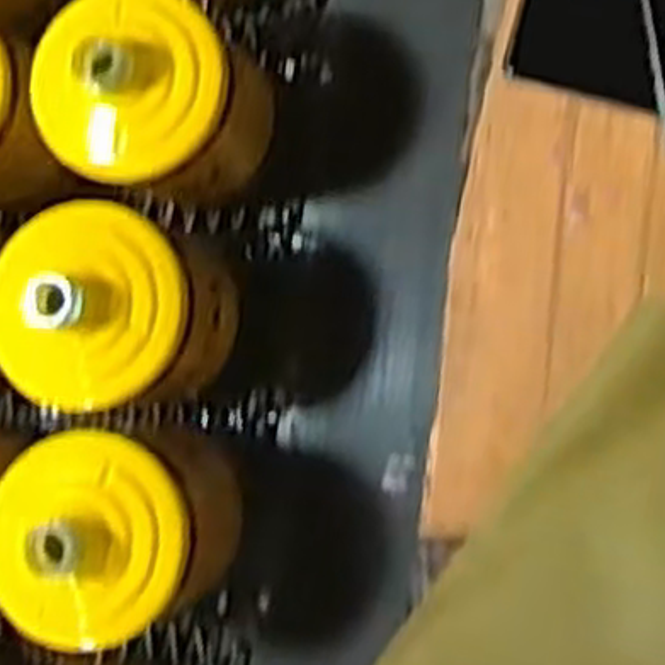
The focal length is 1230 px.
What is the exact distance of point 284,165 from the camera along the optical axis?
741 mm

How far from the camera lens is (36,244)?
60.6 cm

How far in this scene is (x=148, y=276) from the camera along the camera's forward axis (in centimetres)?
59.9

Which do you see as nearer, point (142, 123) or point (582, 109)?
point (142, 123)

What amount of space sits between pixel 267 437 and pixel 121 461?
0.476 feet

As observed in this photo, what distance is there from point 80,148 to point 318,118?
0.511ft

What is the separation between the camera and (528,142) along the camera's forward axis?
2.291 feet

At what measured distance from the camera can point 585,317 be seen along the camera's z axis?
0.695 metres

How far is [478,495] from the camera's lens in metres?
0.705

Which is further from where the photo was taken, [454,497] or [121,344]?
[454,497]

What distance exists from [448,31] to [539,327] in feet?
0.611

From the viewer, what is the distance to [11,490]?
2.035ft

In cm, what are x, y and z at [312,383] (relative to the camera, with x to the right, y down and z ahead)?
(-1.1, 2.9, 73.4)

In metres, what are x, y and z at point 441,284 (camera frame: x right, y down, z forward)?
(0.064, -0.028, 0.714)

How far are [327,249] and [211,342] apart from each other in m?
0.110

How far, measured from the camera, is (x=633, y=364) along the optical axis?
670mm

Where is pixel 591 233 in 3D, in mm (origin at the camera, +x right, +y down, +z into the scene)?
(148, -56, 693)

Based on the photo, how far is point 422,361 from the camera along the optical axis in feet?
2.355

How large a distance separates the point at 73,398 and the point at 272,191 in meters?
0.187

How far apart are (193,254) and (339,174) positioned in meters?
0.134
